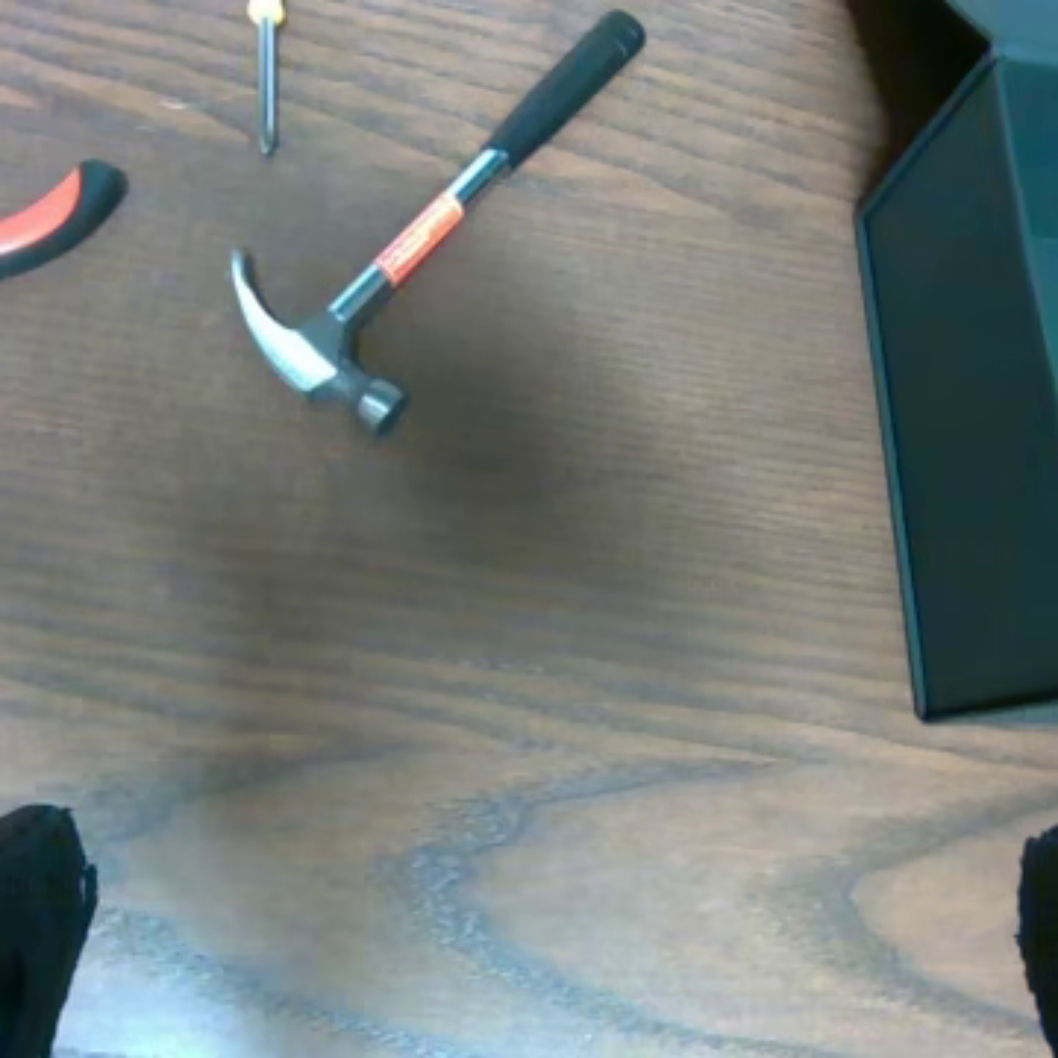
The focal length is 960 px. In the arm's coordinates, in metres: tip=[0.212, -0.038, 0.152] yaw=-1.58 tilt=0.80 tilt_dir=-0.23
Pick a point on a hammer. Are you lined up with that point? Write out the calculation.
Hammer: at (312, 351)
Going straight down, the gripper lands at: (417, 854)
Error right in the picture ~ -0.037 m
Error up in the picture ~ 0.135 m
Picture right, in the arm's axes = (cos(yaw), sin(yaw)) = (cos(-1.58), sin(-1.58)) = (-0.009, -1.000)
Picture up, in the arm's axes = (-sin(yaw), cos(yaw)) = (1.000, -0.009)
Move = error right * picture right + error up * picture up = -0.037 * (-0.009, -1.000) + 0.135 * (1.000, -0.009) = (0.135, 0.036) m
New position = tip + move = (0.212, -0.038) + (0.135, 0.036) = (0.347, -0.002) m
Length of the move = sqrt(0.135**2 + 0.036**2) = 0.140 m
Lined up (within 0.02 m)? 0.140 >= 0.02, so no
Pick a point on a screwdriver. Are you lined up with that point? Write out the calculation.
Screwdriver: at (268, 69)
Going straight down, the gripper lands at: (417, 854)
Error right in the picture ~ -0.060 m
Error up in the picture ~ 0.237 m
Picture right, in the arm's axes = (cos(yaw), sin(yaw)) = (cos(-1.58), sin(-1.58)) = (-0.009, -1.000)
Picture up, in the arm's axes = (-sin(yaw), cos(yaw)) = (1.000, -0.009)
Move = error right * picture right + error up * picture up = -0.060 * (-0.009, -1.000) + 0.237 * (1.000, -0.009) = (0.238, 0.058) m
New position = tip + move = (0.212, -0.038) + (0.238, 0.058) = (0.450, 0.020) m
Length of the move = sqrt(0.238**2 + 0.058**2) = 0.245 m
Lined up (within 0.02 m)? 0.245 >= 0.02, so no
